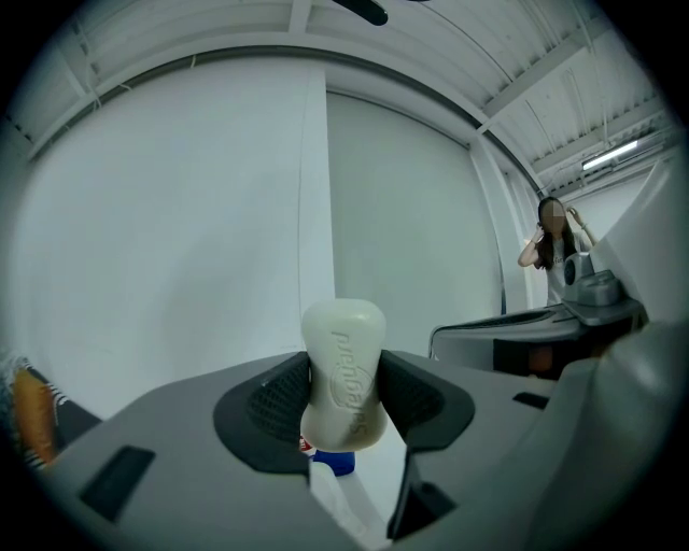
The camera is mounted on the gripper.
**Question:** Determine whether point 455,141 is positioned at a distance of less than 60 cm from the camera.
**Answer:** No.

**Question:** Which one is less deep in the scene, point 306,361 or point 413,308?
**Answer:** Point 306,361.

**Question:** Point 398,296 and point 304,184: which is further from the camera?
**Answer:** Point 398,296.

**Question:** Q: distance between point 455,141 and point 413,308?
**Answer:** 192.3 cm.

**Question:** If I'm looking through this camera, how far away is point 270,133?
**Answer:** 48.1 cm.

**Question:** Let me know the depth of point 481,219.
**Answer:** 114.9 cm.

